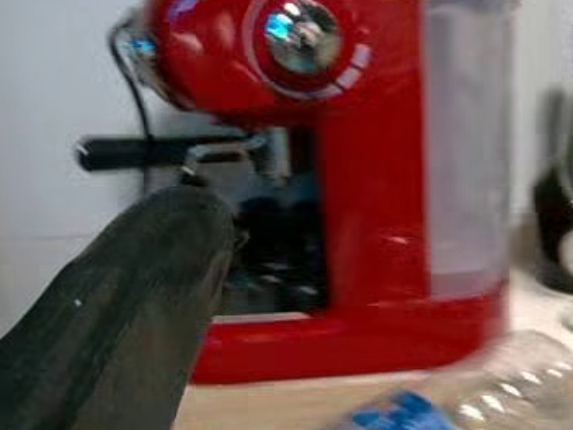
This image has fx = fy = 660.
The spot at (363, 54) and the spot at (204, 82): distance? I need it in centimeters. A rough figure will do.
10 centimeters.
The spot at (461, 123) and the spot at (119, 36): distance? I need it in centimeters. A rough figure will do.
26 centimeters.
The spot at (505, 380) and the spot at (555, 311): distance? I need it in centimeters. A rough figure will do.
18 centimeters.
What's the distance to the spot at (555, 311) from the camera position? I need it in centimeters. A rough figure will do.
51 centimeters.
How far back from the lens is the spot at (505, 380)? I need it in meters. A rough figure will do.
0.36 meters.
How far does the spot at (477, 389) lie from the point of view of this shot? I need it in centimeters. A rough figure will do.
34 centimeters.
